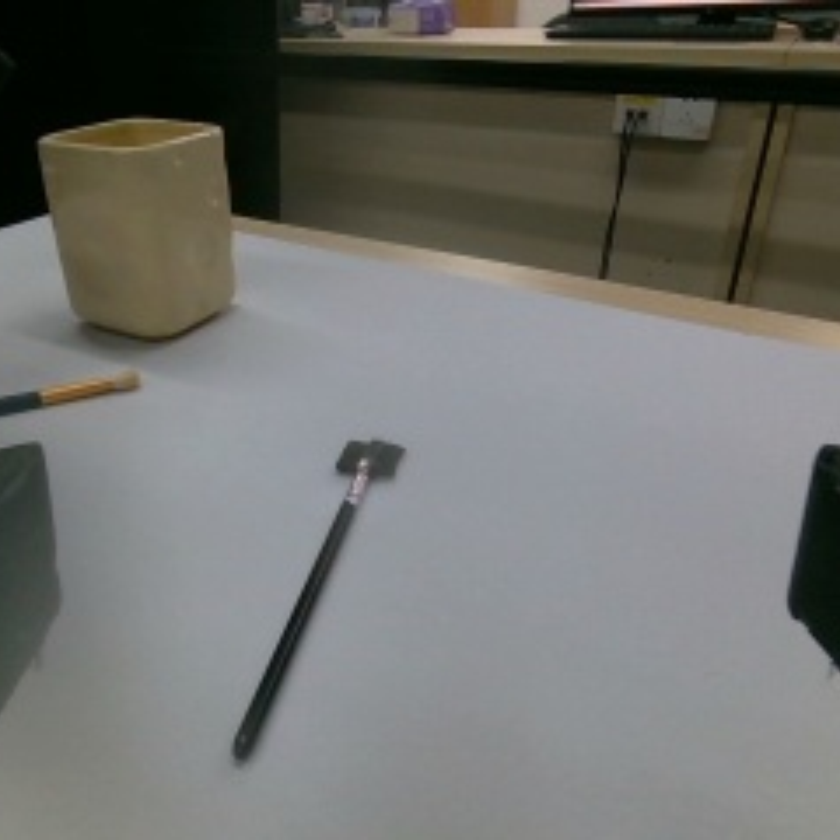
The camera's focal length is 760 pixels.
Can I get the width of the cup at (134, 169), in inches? Best guess: 3.8 in.
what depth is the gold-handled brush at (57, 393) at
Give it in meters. It's roughly 0.380 m from the lens.
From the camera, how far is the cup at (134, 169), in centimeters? Looks like 38.9 cm.
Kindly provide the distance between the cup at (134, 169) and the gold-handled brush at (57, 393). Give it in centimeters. It's about 12.1 cm.
